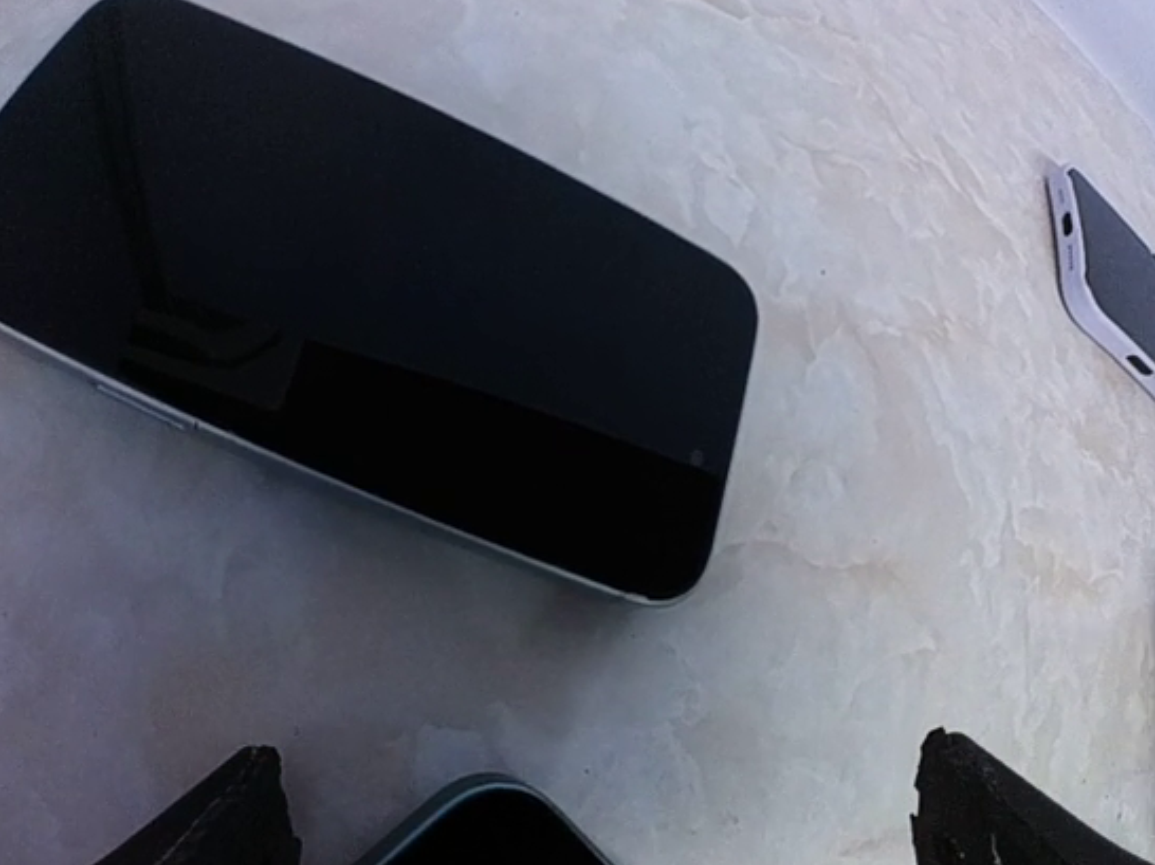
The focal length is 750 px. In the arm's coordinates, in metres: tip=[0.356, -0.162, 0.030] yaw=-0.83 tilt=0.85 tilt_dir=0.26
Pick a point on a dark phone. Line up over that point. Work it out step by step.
Dark phone: pixel (485, 855)
Spot straight below the gripper: (532, 764)
Offset right in the picture: about -0.010 m
Offset up in the picture: about -0.014 m
Picture right, in the arm's axes = (cos(yaw), sin(yaw)) = (cos(-0.83), sin(-0.83)) = (0.675, -0.738)
Picture up, in the arm's axes = (-sin(yaw), cos(yaw)) = (0.738, 0.675)
Move = offset right * picture right + offset up * picture up = -0.010 * (0.675, -0.738) + (-0.014) * (0.738, 0.675) = (-0.017, -0.002) m
New position = tip + move = (0.356, -0.162) + (-0.017, -0.002) = (0.339, -0.164) m
Length of the move = sqrt((-0.017)^2 + (-0.002)^2) = 0.017 m
Lined up before moving (within 0.02 m)? 0.017 < 0.02, so yes
